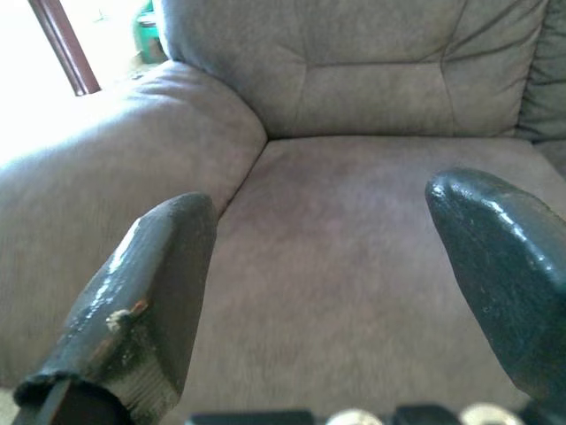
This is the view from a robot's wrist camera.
viewer distance to the point at (404, 338): 327 mm
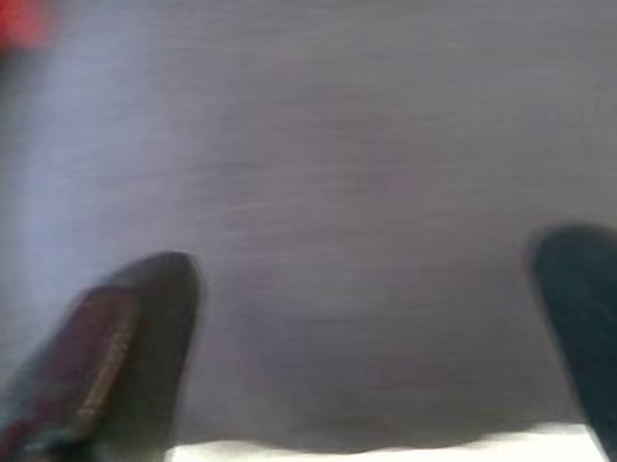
viewer distance to the point at (582, 299): 86 mm
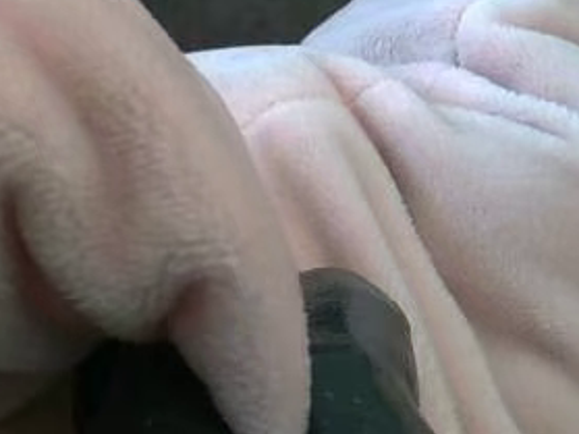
viewer distance to the point at (436, 11): 162 mm
